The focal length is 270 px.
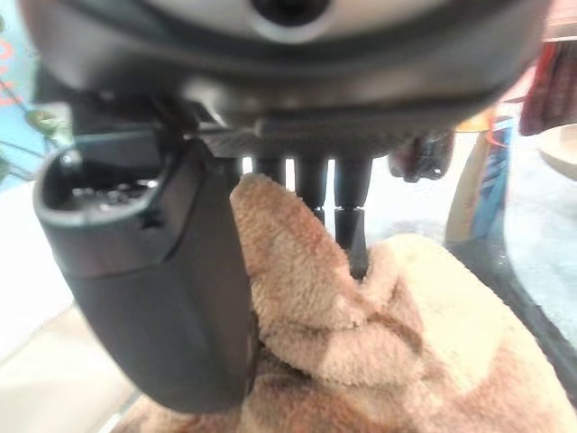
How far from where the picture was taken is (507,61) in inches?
1.77

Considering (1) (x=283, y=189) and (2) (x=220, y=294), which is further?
(1) (x=283, y=189)

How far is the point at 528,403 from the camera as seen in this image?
71 millimetres

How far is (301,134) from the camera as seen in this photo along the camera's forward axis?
6.3 centimetres

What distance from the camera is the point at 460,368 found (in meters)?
0.074

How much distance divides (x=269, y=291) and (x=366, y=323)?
2.9cm

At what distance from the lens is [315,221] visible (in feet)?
0.264

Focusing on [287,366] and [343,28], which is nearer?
[343,28]

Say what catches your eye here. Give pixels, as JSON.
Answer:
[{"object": "tan cloth", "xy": [361, 343]}]

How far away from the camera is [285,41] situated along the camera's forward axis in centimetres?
4.2

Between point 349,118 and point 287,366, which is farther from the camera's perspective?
point 287,366

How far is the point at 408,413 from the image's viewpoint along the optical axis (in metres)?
0.072

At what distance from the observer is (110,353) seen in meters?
0.052

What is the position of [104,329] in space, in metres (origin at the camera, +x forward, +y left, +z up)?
(0.049, 0.033, -0.019)

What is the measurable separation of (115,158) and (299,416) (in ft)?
0.245

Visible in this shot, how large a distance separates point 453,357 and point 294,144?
7.3 cm

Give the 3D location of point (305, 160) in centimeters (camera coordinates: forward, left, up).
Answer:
(9.6, -0.6, 2.3)
